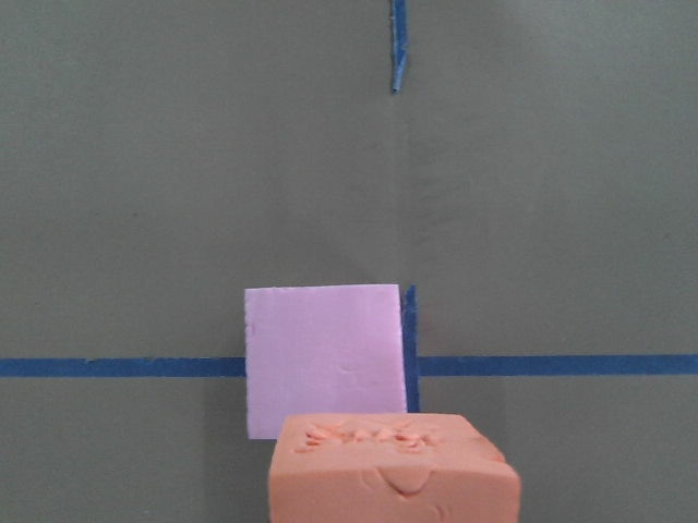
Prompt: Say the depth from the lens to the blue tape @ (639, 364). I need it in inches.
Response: 9.9 inches

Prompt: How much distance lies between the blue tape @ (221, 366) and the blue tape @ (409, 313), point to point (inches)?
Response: 4.0 inches

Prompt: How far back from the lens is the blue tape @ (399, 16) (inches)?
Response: 10.9 inches

